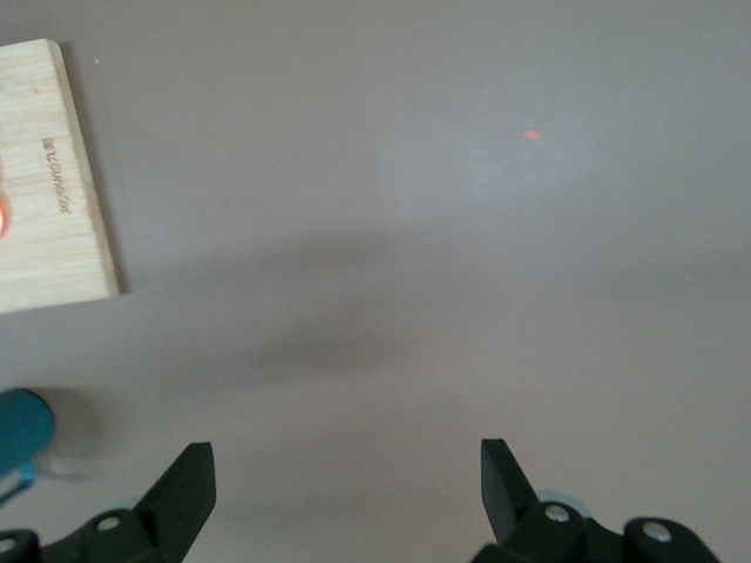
| gripper tip distance to the cup near <21, 427> | 45 cm |
